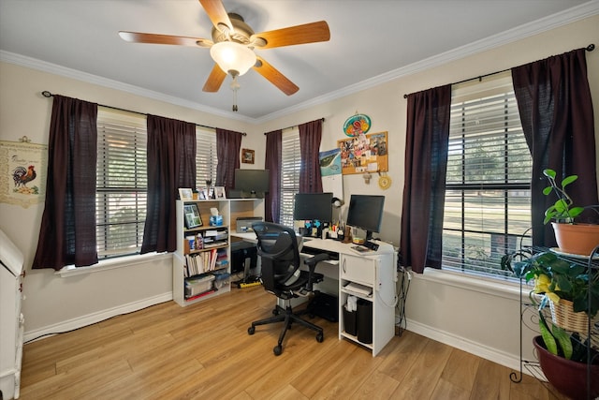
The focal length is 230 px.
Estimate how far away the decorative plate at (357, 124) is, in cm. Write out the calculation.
Edge pixels: (343, 125), (371, 125)
Real size ~ 33.3 cm
Size in the image = 371 - 343 = 28 px
Distance from the camera = focal length * real size / size in the image = 230 * 33.3 / 28 = 273.5 cm
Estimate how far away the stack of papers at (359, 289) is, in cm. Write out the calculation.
Edge pixels: (344, 285), (372, 293)
Real size ~ 26.2 cm
Size in the image = sqrt((372 - 344)**2 + (293 - 285)**2) = 29 px
Distance from the camera = focal length * real size / size in the image = 230 * 26.2 / 29 = 207.8 cm
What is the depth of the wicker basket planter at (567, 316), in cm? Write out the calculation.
Edge pixels: (552, 319), (589, 319)
Real size ~ 20.7 cm
Size in the image = 589 - 552 = 37 px
Distance from the camera = focal length * real size / size in the image = 230 * 20.7 / 37 = 128.7 cm
